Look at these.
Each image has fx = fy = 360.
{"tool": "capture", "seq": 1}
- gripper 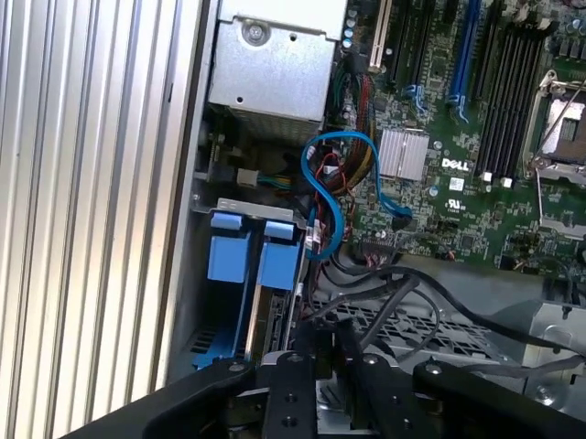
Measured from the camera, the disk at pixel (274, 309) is 0.220 meters away.
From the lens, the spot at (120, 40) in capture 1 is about 0.339 meters away.
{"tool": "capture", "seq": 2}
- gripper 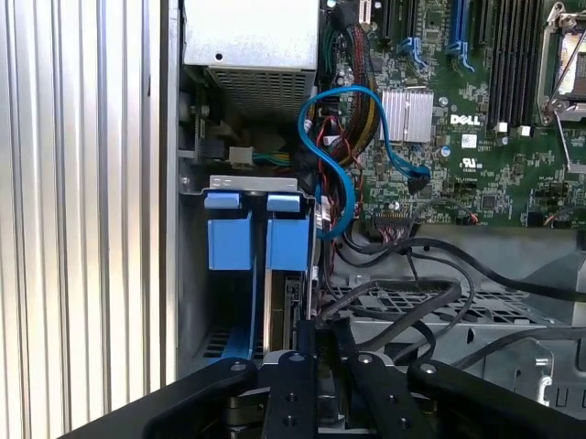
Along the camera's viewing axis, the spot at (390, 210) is 0.320 meters out.
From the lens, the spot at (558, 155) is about 0.320 meters away.
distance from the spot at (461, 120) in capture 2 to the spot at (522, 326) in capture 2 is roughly 0.174 meters
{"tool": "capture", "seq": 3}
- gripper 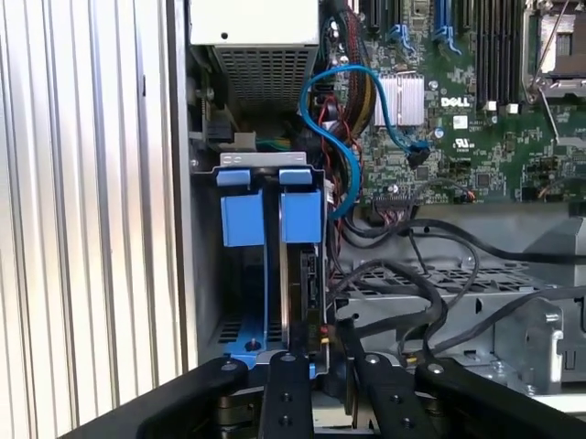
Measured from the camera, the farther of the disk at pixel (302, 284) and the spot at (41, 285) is the spot at (41, 285).
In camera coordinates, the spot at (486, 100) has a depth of 0.322 meters.
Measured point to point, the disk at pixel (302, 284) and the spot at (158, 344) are 0.212 meters apart.
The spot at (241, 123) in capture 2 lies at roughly 0.274 meters from the camera.
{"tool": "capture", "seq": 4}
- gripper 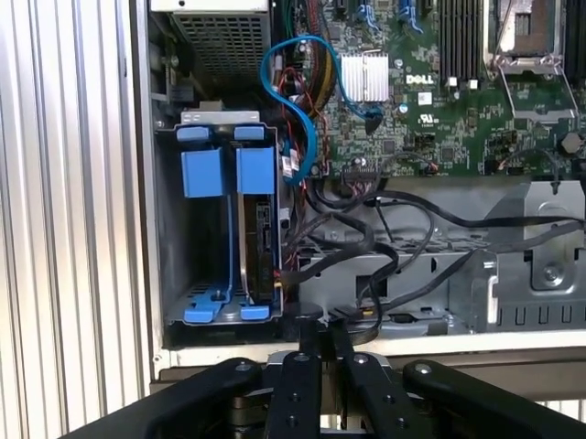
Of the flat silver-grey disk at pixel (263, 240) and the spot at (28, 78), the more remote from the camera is the spot at (28, 78).
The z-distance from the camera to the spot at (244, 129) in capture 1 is 0.253 meters.
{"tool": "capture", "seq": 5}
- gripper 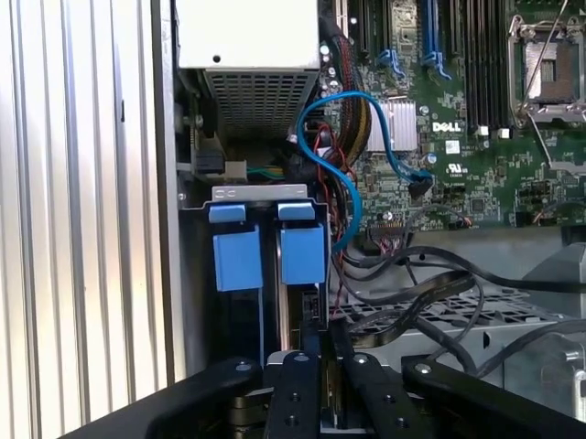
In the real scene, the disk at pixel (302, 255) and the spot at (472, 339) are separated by 0.151 meters, point to point.
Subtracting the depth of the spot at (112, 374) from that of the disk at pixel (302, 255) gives -0.134 meters.
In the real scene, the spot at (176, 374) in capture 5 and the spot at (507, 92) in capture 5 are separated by 0.348 meters, point to point.
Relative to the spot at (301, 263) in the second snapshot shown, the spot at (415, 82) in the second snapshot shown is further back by 0.120 meters.
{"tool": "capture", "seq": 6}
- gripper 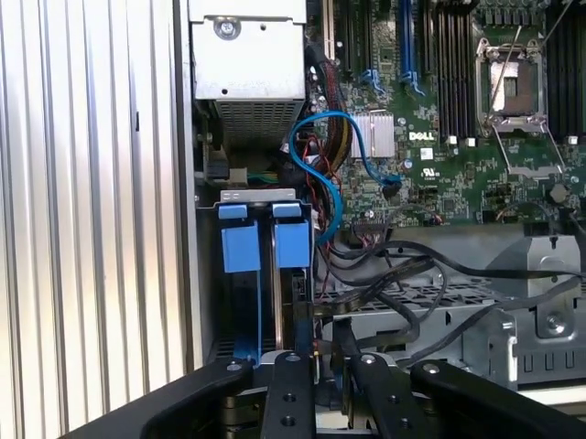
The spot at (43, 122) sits 0.335 meters from the camera.
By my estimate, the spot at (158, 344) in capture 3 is 0.341 meters from the camera.
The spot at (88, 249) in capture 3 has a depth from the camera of 0.329 meters.
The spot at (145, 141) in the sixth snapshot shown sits 0.349 meters from the camera.
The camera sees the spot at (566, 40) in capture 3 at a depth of 0.325 meters.
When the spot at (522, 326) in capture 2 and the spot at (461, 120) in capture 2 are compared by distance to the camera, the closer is the spot at (522, 326) in capture 2.
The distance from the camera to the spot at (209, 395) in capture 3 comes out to 0.095 meters.
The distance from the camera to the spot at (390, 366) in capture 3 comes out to 0.108 meters.
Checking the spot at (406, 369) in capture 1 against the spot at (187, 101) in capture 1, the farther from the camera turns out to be the spot at (187, 101) in capture 1.
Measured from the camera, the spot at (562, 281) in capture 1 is 0.360 meters away.
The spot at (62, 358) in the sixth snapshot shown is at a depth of 0.340 meters.
